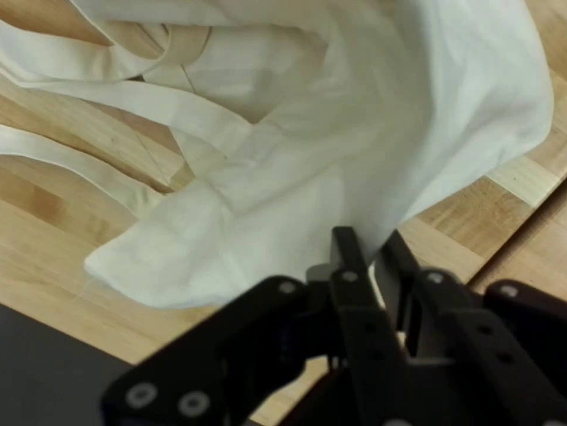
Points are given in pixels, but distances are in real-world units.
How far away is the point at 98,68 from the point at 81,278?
171 millimetres

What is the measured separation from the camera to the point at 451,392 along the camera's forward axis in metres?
0.086

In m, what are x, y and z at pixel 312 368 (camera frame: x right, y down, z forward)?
(0.026, 0.139, 0.386)

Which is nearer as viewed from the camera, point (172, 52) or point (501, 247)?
point (172, 52)

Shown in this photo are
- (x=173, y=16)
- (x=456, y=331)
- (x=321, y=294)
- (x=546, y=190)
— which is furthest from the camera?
(x=546, y=190)

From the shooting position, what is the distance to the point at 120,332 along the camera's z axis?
1.249 ft

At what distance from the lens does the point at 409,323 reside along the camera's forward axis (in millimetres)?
132

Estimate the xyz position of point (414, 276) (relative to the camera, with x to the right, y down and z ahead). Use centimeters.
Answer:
(4.0, 1.9, 12.9)

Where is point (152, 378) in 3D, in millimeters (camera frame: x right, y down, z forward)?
(-26, 32, 85)

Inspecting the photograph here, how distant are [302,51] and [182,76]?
3.24 inches

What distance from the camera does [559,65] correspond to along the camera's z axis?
27.4cm

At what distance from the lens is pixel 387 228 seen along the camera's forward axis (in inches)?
6.27

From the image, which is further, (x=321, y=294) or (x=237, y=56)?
(x=237, y=56)

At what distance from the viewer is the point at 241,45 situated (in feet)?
0.912

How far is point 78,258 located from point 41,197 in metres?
0.055

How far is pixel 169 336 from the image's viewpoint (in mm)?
380

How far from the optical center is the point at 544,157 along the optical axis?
0.298m

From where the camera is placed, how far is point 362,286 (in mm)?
121

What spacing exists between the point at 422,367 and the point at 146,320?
322mm

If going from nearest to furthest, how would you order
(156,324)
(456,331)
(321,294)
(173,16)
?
(456,331)
(321,294)
(173,16)
(156,324)

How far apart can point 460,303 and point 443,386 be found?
0.032 m
